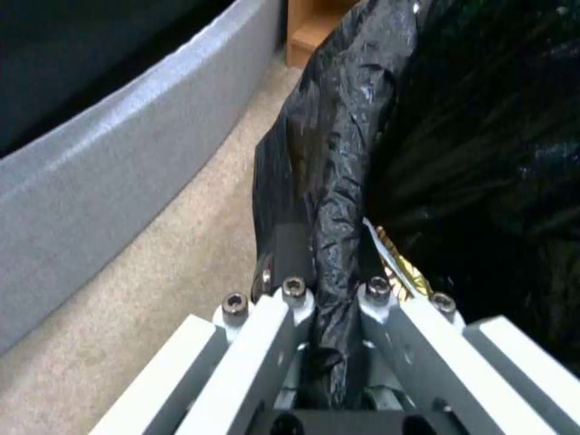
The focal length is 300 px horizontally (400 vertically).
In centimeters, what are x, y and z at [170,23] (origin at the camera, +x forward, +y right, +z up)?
(49.0, -20.0, 24.3)

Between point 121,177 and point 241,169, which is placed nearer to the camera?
point 121,177

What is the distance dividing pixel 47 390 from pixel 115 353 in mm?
87

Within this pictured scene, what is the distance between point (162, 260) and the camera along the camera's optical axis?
51.7 centimetres

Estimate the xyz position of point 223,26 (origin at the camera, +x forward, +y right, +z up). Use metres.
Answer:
(0.576, -0.131, 0.279)

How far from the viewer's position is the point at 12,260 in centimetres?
37.5

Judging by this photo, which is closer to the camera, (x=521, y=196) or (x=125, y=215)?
(x=521, y=196)

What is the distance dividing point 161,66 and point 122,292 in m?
0.286

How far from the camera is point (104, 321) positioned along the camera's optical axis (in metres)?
0.456

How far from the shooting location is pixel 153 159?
49.7 cm

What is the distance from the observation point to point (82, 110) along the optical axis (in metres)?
0.407

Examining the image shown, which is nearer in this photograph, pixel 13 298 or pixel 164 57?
pixel 13 298

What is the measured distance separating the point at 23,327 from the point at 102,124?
0.250 metres

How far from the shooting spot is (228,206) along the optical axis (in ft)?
1.933

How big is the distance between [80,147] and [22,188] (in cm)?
7.3

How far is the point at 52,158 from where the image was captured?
37.4 cm

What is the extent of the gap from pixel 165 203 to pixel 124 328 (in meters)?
0.185

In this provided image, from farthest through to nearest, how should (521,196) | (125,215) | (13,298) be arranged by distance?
(125,215) > (13,298) > (521,196)

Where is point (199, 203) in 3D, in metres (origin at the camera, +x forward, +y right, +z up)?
(0.587, -0.180, 0.020)

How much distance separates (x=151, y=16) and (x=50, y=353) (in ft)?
1.338

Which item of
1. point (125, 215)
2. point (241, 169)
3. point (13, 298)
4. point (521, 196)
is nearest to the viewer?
point (521, 196)

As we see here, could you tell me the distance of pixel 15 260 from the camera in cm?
37.7

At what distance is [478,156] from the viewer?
188mm
